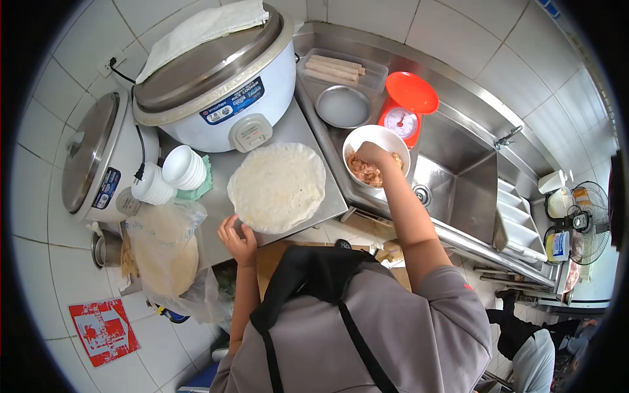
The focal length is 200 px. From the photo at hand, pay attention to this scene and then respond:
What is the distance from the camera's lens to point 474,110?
59.1 centimetres

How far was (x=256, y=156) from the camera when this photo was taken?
0.532 m

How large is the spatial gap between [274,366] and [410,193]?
37.6cm

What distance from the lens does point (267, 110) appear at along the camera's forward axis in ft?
1.395

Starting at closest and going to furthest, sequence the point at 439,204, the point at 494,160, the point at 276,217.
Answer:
the point at 276,217 < the point at 494,160 < the point at 439,204

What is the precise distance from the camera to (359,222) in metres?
1.313

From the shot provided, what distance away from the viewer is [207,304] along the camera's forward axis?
37.8 cm

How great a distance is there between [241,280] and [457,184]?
1.088 m

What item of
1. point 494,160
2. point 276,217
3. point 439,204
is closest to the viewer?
point 276,217

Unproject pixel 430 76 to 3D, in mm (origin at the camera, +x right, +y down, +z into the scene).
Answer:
(467, -518, 619)

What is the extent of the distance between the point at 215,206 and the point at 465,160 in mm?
1149

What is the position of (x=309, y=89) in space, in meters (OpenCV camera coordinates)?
(-0.032, -0.399, 0.640)

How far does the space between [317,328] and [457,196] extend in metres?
1.004

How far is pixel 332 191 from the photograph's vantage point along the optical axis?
509 millimetres

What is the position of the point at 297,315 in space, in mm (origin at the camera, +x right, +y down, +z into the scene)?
(-28, 153, 239)

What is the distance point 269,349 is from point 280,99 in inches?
20.59

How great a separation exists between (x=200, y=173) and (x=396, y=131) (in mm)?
592

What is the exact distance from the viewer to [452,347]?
5.32 inches

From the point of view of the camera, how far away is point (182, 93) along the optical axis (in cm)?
26.5

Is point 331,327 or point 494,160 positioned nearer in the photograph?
point 331,327

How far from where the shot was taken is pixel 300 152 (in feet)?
1.744
